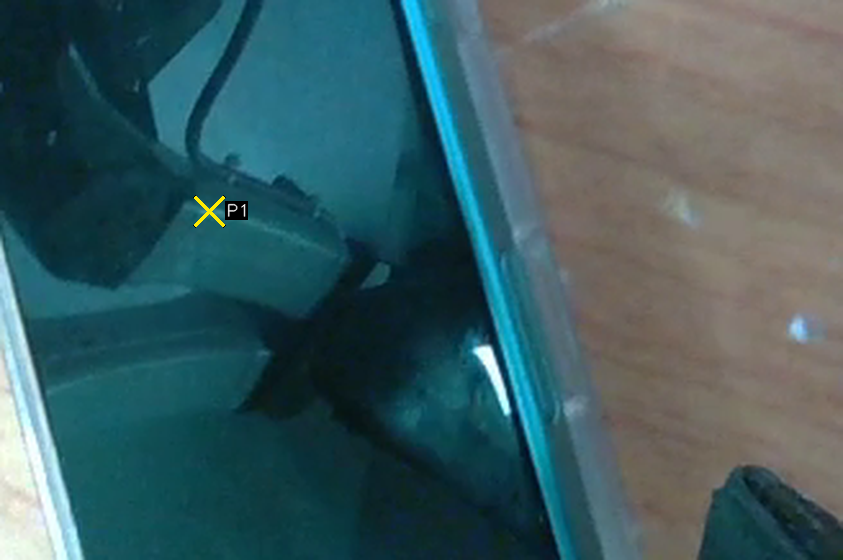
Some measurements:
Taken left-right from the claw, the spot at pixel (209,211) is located 1.6 cm left.
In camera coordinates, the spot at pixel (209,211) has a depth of 11.6 cm.
